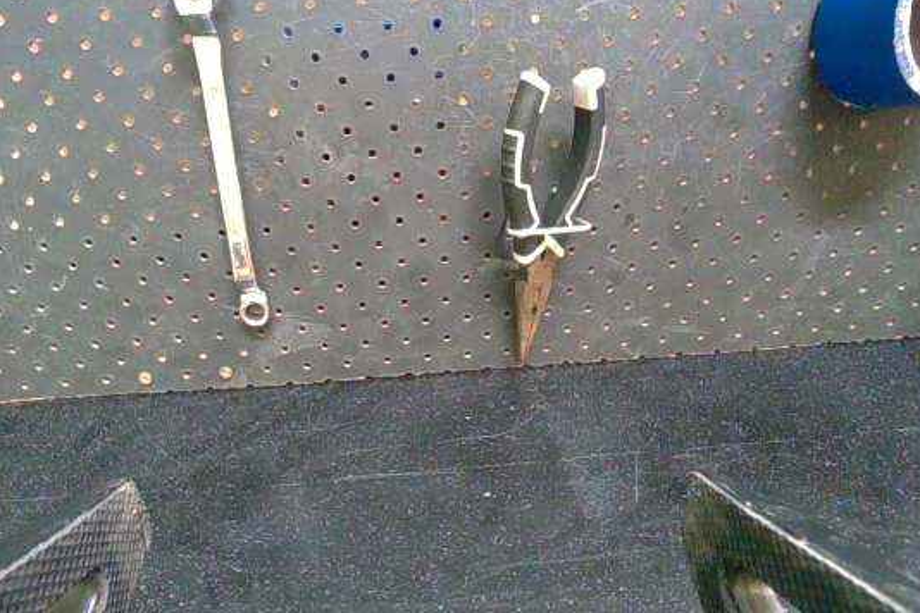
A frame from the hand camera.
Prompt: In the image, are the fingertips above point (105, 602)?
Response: yes

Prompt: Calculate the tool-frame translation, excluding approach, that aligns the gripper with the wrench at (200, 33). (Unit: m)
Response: left by 0.117 m; up by 0.071 m

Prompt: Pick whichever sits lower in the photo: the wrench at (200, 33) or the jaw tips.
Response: the jaw tips

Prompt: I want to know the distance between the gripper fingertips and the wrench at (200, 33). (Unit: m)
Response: 0.275 m

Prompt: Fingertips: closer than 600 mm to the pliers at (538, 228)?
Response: yes

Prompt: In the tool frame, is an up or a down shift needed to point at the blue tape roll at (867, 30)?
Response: up

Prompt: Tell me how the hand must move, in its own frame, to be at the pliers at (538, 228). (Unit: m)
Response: right by 0.062 m; down by 0.025 m; forward by 0.228 m

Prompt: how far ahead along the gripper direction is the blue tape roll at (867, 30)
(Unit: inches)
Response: 9.6 in

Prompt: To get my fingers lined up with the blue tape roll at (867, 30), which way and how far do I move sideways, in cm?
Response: right by 21.2 cm

